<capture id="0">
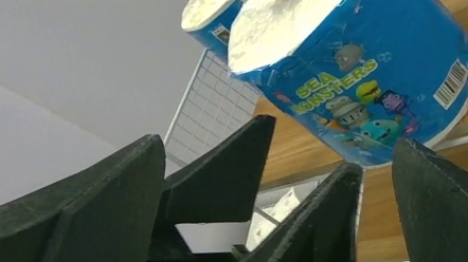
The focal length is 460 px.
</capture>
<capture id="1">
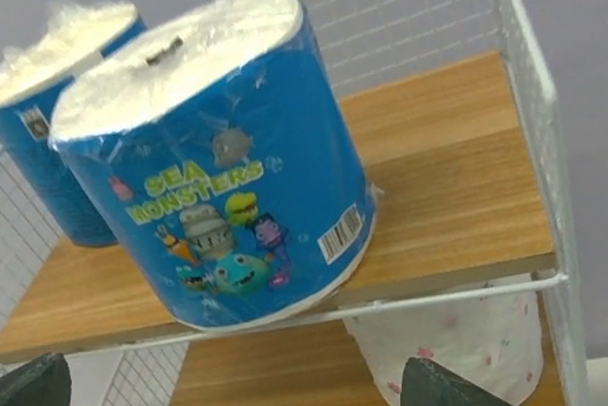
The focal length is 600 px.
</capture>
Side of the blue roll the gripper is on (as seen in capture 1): right
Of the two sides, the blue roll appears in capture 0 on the right.
